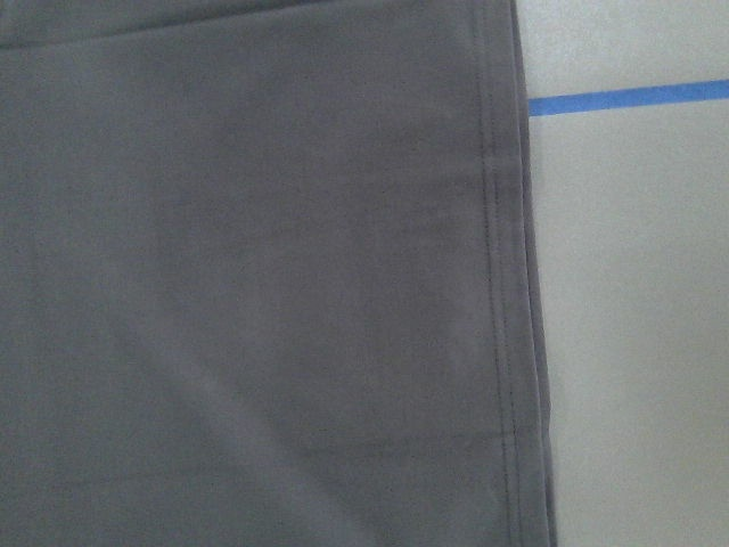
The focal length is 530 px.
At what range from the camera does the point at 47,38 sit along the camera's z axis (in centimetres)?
33.5

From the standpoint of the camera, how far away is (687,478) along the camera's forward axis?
0.279 meters

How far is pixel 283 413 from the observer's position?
310 mm

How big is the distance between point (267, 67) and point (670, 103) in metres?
0.227

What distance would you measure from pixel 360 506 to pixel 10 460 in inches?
8.96

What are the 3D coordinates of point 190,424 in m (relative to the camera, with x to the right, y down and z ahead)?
(-0.106, 0.092, 0.318)

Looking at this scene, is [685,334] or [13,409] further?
[13,409]

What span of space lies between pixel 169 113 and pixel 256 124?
2.23 inches

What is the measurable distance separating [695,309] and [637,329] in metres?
0.031

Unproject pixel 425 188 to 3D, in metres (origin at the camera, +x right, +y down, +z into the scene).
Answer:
(0.034, -0.047, 0.299)

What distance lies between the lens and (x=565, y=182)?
290mm

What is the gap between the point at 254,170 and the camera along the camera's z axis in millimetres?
314

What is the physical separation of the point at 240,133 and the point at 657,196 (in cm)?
23.8

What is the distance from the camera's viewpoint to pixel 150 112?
1.065 feet

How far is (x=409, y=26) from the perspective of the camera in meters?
0.301

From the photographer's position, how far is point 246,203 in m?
0.315

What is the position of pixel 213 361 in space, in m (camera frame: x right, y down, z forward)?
(-0.092, 0.054, 0.317)

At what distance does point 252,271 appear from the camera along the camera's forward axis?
12.34 inches

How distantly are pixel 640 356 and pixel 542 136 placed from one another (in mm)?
131

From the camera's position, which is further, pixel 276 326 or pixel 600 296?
pixel 276 326

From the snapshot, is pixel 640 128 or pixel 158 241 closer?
pixel 640 128
